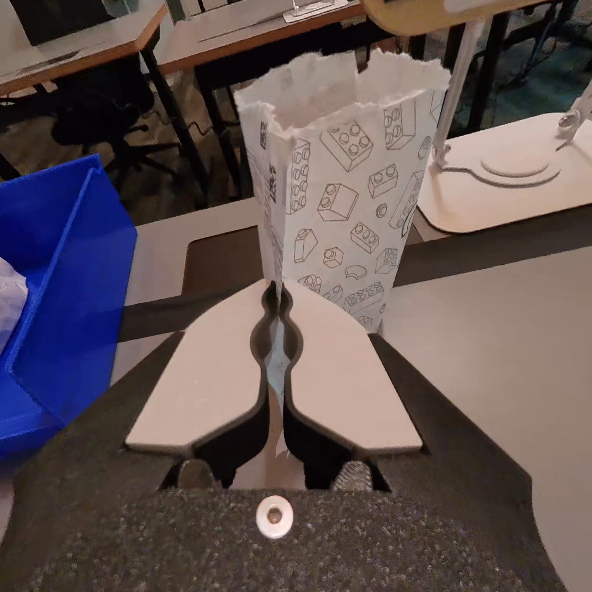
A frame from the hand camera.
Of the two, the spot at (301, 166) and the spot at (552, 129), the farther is the spot at (552, 129).
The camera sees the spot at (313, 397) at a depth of 7.4 cm.
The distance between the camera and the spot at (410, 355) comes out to 24.3 cm.
